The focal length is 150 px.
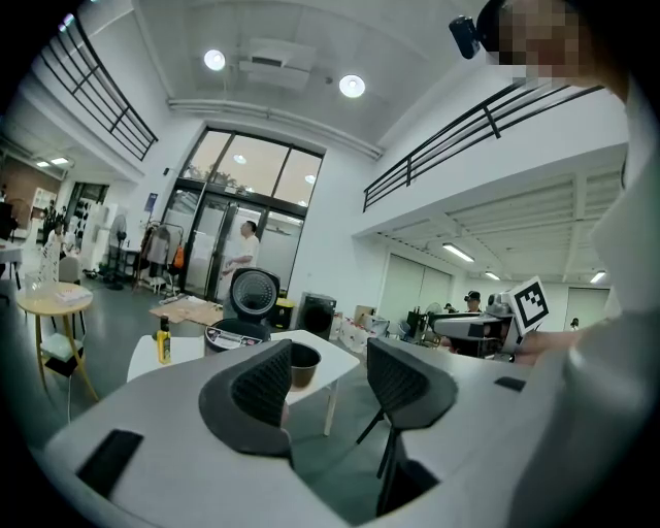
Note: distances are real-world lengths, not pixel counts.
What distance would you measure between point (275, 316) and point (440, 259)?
17.594ft

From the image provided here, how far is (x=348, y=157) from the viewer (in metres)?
3.733

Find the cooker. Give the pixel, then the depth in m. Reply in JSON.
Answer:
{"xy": [245, 321], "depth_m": 0.728}

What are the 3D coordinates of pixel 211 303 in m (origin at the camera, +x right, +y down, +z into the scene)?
(-2.601, 0.875, 2.870)

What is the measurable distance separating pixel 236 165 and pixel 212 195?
3.152ft

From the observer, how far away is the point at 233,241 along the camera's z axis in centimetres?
313.8

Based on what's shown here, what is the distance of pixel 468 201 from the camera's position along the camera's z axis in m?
1.322

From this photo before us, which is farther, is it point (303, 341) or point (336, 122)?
point (336, 122)

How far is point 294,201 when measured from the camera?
3.583m

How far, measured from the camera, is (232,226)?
3128mm

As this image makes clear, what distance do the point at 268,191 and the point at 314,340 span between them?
138.39 inches

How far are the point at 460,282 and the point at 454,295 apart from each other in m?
0.672

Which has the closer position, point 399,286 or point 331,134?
point 331,134

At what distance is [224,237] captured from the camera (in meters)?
3.062

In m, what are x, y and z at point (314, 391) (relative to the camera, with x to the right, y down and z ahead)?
(-0.074, 0.559, 0.568)

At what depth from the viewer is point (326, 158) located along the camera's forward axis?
11.760ft

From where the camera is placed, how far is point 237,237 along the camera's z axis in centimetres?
316.9

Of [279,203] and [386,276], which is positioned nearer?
[279,203]
